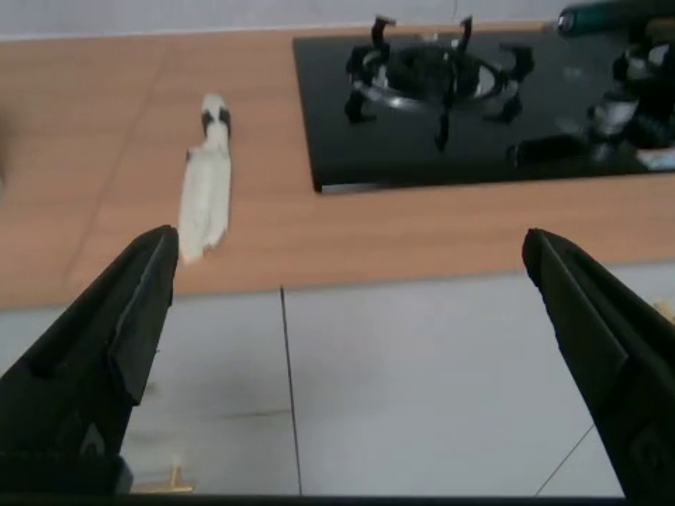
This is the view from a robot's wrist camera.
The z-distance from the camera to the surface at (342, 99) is 19.3 inches.
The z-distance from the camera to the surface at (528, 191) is 15.5 inches.
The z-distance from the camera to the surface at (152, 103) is 18.6 inches.
